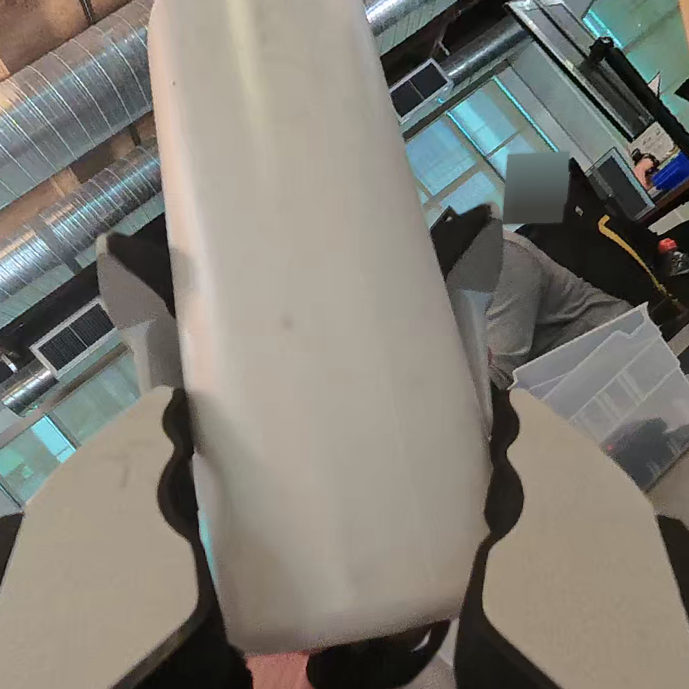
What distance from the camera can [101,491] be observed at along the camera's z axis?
0.089 metres

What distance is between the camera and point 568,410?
0.381 m

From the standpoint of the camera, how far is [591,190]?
58.06 inches

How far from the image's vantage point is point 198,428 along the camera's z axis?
12.2 centimetres

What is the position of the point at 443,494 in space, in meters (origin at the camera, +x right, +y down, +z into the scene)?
(0.020, 0.032, 0.109)

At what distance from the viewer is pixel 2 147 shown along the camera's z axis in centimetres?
274.5

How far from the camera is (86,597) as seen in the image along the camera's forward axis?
0.069 metres

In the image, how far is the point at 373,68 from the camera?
0.157m

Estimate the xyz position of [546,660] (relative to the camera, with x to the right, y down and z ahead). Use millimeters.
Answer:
(24, 38, 61)

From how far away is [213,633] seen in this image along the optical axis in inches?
2.68

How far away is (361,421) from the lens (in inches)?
4.36
